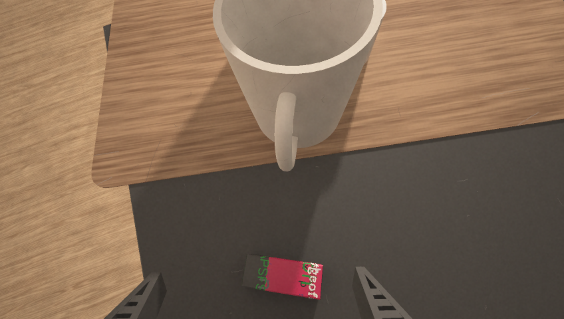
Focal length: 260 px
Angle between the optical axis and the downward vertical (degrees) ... 21
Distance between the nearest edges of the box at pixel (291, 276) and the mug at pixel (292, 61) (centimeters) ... 6
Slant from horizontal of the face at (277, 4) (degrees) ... 87
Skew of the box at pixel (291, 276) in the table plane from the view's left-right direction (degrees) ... 8
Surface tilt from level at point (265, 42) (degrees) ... 87
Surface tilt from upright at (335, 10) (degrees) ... 3
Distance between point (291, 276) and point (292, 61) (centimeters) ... 18
